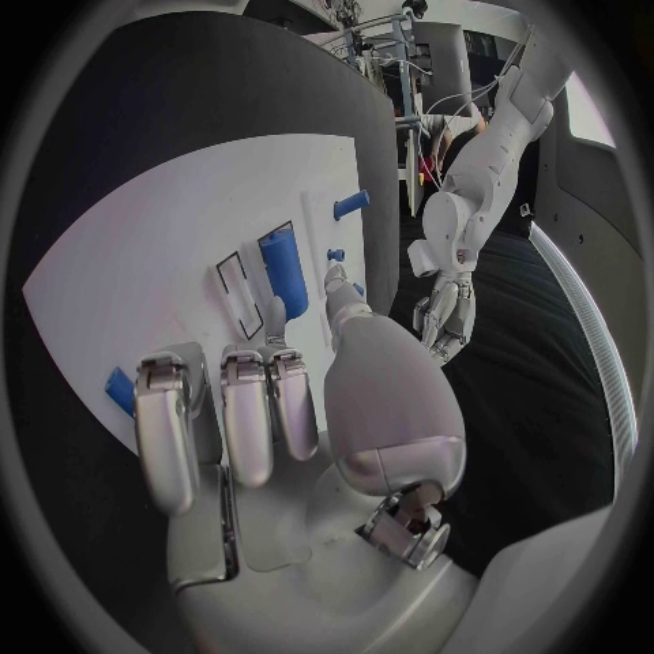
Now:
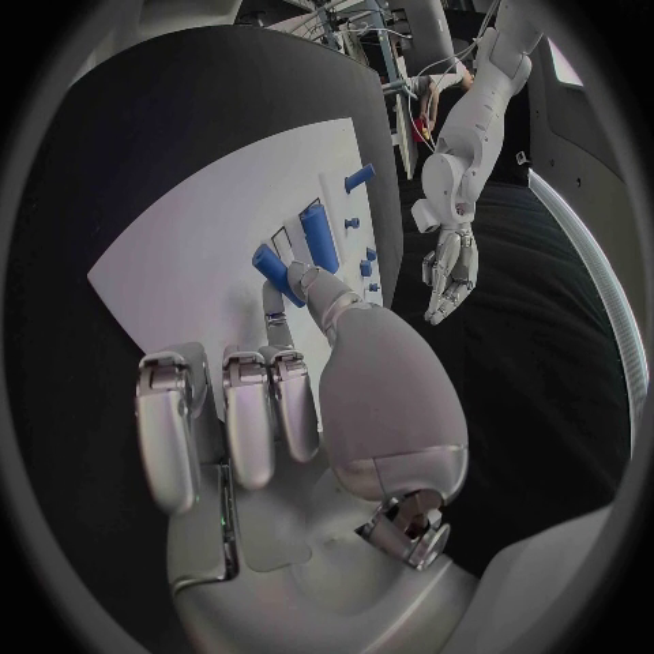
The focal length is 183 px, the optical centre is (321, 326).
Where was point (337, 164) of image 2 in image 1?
[327, 185]
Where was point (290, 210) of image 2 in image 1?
[254, 231]
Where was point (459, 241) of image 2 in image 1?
[457, 292]
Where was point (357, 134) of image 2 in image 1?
[358, 157]
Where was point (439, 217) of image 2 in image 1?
[437, 262]
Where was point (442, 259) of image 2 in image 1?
[435, 309]
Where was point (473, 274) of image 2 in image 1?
[468, 329]
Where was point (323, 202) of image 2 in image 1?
[300, 226]
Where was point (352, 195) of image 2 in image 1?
[341, 222]
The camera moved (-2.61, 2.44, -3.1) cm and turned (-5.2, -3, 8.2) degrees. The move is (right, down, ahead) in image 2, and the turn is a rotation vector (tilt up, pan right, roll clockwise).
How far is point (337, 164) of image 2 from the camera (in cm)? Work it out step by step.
In image 1: (327, 185)
Lens distortion: too large to triangulate
Depth ≈ 22.6 cm
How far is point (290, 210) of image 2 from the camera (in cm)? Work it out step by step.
In image 1: (254, 231)
Lens distortion: too large to triangulate
Depth ≈ 16.8 cm
